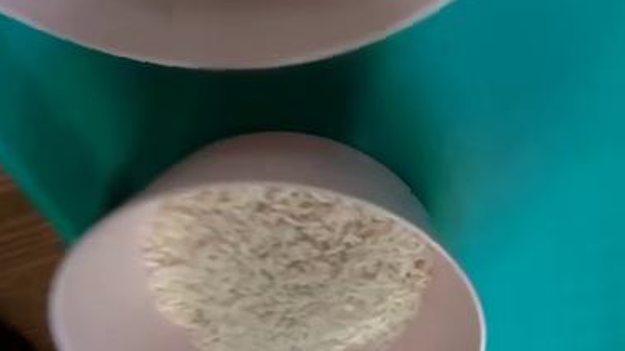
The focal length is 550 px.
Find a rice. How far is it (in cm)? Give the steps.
Position in the image: (288, 266)
Opposite edges: (147, 272), (430, 272)
Size in pixels = 430 - 147 = 283 px
Actual size ~ 9.2 cm
Distance from the camera = focal length * actual size / size in pixels = 550 * 9.2 / 283 = 17.9 cm
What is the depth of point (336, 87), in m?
0.15
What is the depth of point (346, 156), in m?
0.15
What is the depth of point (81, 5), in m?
0.12
